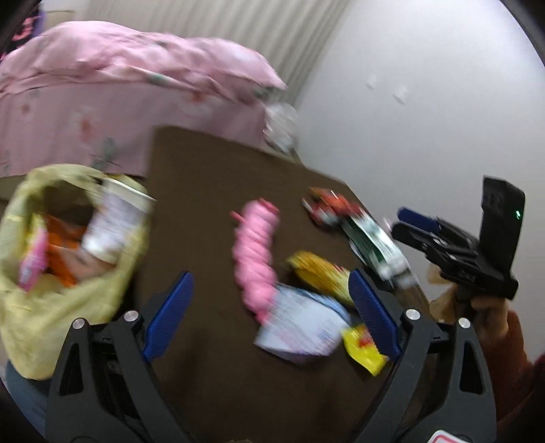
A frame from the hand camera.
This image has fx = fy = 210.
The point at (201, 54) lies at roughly 355 millimetres from the camera.
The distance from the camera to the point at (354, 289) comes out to 106 millimetres.
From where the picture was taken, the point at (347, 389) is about 148 millimetres away.
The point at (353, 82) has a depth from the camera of 1235 millimetres.
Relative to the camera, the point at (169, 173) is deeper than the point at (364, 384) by 102 millimetres.
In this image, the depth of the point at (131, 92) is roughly 338 millimetres.
